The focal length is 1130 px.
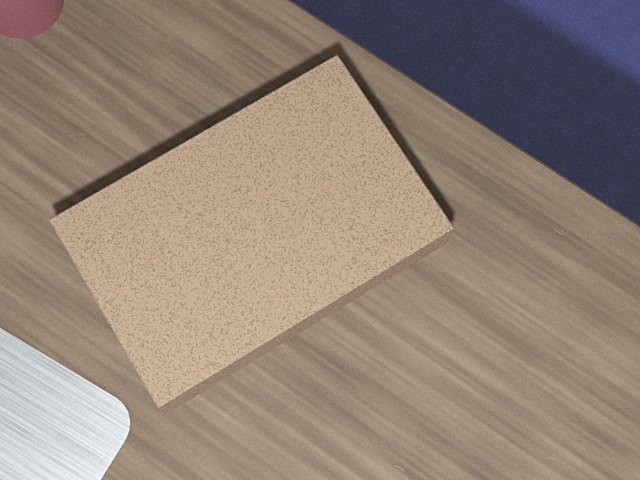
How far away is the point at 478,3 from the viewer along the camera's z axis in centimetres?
134.2

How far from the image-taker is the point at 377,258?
1.881ft

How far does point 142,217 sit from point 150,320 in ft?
0.176

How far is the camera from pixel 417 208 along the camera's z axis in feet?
1.904

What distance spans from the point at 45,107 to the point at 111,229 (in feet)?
0.313

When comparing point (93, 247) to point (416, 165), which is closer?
point (93, 247)

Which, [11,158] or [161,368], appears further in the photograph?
[11,158]

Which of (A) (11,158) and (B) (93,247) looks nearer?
(B) (93,247)

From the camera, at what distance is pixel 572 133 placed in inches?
51.16

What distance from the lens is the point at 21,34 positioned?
631 mm

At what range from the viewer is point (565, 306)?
598mm

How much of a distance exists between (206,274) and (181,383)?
56mm

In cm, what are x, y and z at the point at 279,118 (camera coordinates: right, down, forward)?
(-2.1, -6.3, 59.3)

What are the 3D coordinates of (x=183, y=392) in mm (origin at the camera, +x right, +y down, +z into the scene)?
(-67, 75, 557)

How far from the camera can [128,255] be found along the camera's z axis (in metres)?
0.574

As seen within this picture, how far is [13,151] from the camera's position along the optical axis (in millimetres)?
620

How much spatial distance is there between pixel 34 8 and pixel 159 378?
211 mm

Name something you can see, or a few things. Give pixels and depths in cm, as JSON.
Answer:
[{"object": "box", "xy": [251, 232], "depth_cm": 57.7}]
